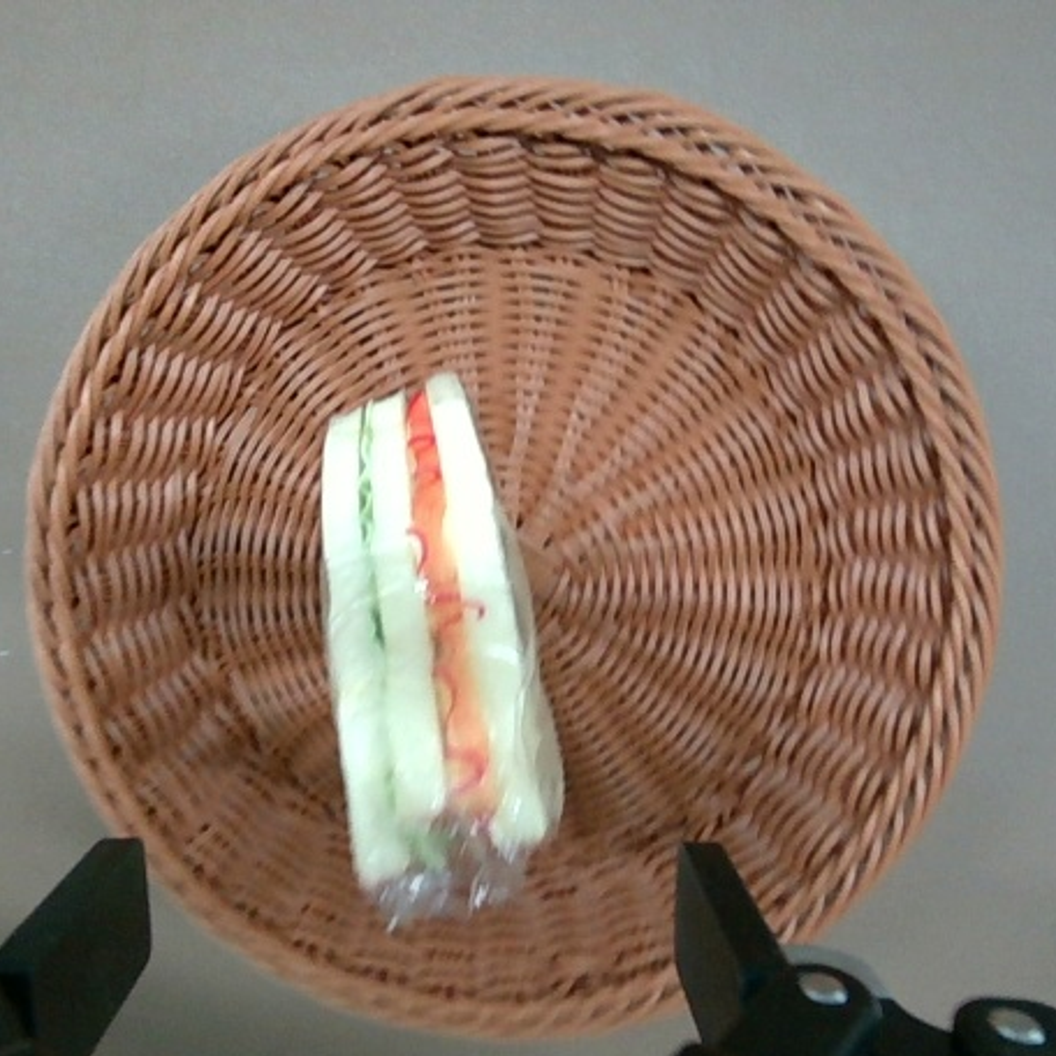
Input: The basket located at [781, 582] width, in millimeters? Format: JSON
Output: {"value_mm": 286}
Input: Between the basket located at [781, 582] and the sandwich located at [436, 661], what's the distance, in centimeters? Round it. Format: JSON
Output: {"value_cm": 14}
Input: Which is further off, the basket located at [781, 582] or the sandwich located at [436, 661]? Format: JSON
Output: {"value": "basket"}
